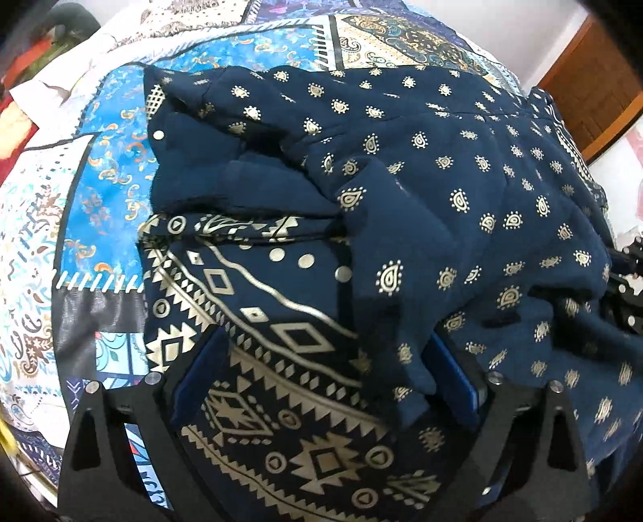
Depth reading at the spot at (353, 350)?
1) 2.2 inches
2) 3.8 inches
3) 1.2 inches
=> 2
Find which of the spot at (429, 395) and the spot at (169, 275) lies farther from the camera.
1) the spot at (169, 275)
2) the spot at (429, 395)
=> 1
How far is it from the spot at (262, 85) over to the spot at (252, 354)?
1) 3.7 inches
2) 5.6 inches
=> 2
